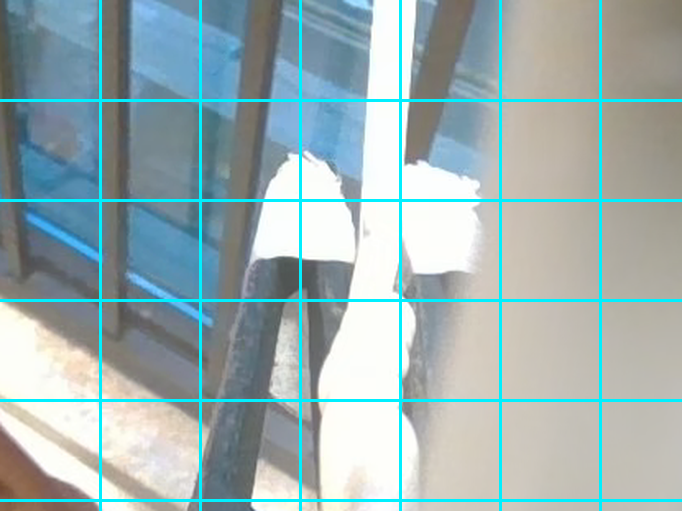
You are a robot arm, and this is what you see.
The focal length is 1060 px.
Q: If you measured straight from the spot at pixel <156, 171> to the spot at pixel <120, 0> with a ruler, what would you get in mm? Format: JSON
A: {"answer_mm": 190}
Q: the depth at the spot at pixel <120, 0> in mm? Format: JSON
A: {"answer_mm": 811}
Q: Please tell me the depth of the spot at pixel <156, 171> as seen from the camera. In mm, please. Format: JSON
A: {"answer_mm": 956}
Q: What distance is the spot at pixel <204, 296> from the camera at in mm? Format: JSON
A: {"answer_mm": 1051}
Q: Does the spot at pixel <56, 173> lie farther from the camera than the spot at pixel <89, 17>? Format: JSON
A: {"answer": true}
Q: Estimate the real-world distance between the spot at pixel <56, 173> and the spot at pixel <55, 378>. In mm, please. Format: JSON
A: {"answer_mm": 232}
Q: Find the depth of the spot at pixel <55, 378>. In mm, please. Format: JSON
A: {"answer_mm": 1129}
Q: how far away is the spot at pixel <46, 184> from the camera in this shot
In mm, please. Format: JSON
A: {"answer_mm": 1073}
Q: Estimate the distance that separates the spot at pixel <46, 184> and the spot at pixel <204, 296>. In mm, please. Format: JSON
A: {"answer_mm": 203}
